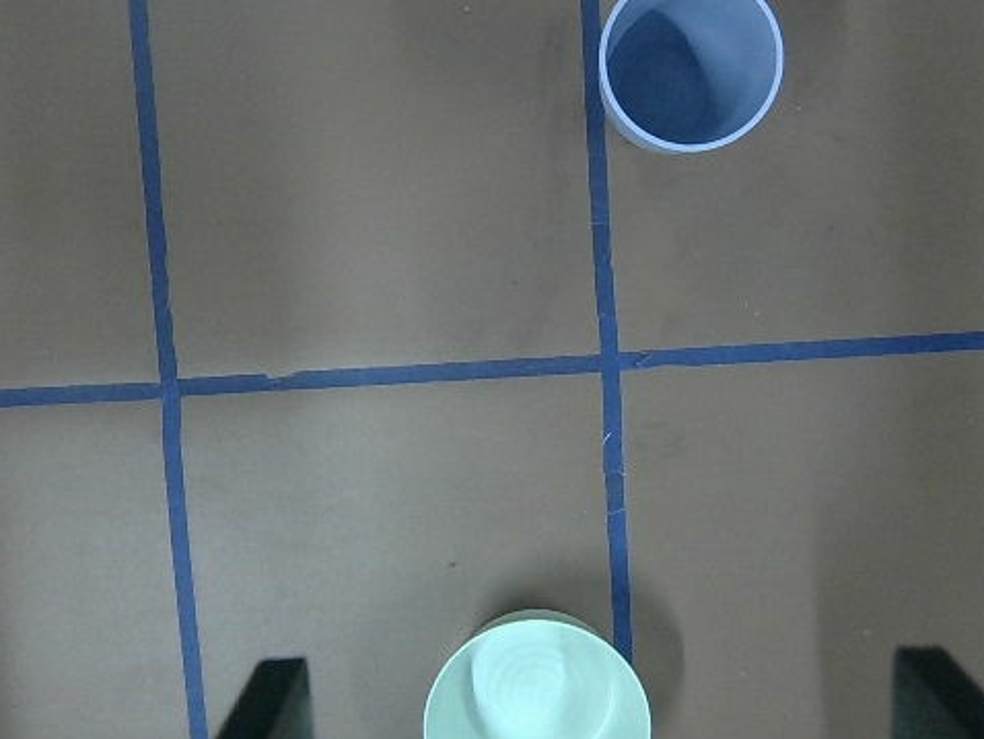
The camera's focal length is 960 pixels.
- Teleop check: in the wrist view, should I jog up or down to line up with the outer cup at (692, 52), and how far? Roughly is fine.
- 16 cm up.
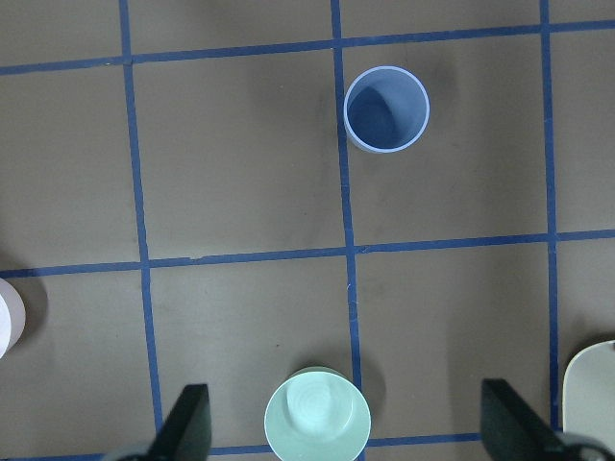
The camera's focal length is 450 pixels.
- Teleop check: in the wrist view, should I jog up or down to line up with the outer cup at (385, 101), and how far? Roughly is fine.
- 16 cm up.
